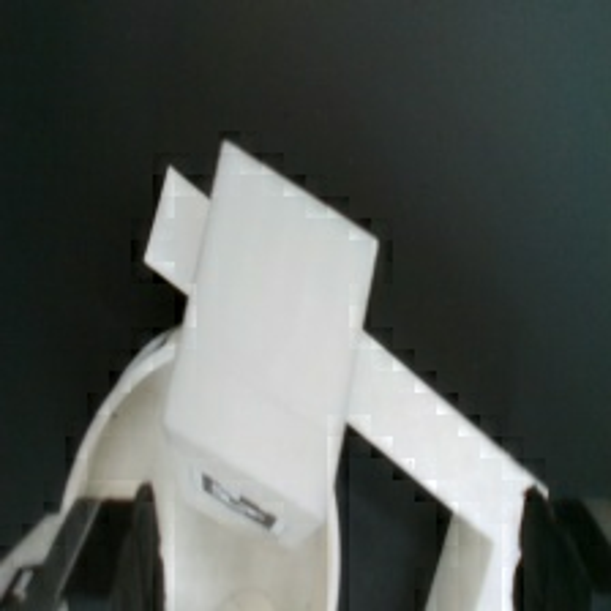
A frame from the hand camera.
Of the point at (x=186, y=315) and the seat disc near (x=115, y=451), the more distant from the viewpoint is the seat disc near (x=115, y=451).
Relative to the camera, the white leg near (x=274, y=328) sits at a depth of 8.7 cm.
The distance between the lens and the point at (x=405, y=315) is 19.7 cm.
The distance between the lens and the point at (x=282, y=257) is 8.8 cm.
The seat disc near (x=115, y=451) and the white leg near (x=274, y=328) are 10.5 cm apart.
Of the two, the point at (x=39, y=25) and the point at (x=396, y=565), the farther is the point at (x=396, y=565).
